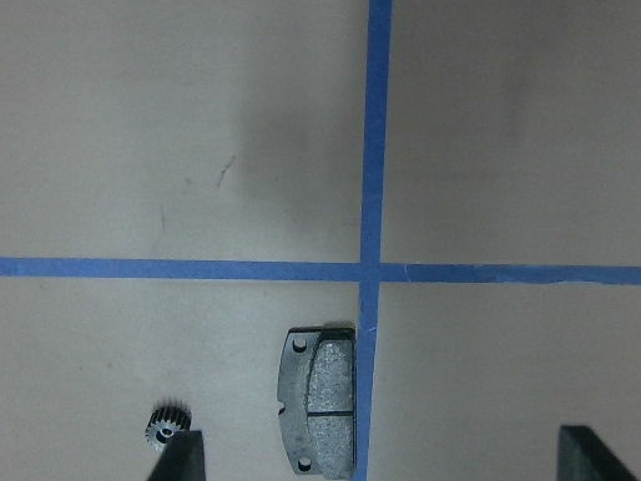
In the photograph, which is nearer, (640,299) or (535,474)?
(640,299)

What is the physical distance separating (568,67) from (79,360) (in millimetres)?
280

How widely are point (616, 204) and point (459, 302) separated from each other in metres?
0.091

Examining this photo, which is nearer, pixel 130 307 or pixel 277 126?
pixel 277 126

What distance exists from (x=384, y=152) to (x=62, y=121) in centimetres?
14.8

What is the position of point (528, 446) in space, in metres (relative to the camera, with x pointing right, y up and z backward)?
(0.118, -0.117, -0.328)

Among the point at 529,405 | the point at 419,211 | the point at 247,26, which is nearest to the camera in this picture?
the point at 247,26

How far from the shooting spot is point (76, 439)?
31.9 cm

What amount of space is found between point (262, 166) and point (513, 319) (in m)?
0.152

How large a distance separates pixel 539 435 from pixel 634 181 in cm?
15.0

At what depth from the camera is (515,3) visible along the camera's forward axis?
251 millimetres

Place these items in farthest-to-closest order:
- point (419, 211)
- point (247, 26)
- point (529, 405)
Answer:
point (529, 405) → point (419, 211) → point (247, 26)

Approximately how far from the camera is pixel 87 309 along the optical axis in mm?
295

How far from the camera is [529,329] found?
30.4 cm

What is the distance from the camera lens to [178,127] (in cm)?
26.6

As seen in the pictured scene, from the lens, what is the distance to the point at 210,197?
27.7 centimetres

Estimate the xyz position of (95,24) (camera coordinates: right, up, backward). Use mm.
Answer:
(-97, 94, -251)

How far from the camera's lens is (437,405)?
318mm

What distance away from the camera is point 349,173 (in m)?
0.275

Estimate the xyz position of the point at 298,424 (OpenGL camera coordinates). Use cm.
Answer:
(-1.2, -9.9, -31.3)

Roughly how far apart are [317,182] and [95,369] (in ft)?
0.502

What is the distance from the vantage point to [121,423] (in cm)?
31.7

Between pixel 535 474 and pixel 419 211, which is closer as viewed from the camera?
pixel 419 211
